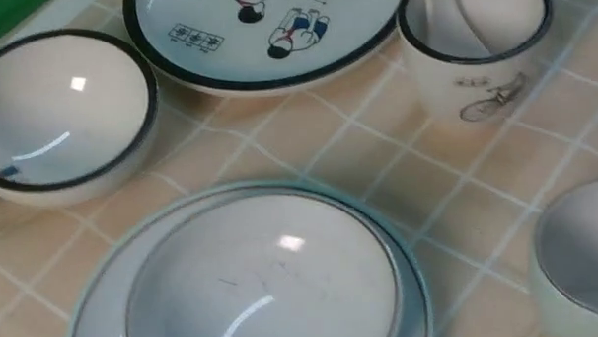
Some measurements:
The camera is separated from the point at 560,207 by 40.6 centimetres.
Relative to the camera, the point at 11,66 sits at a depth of 50.7 centimetres.
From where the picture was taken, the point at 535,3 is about 46.6 centimetres away.
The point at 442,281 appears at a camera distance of 45.3 centimetres.
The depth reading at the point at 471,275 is 45.4 centimetres.
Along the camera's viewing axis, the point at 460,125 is 49.1 centimetres out.
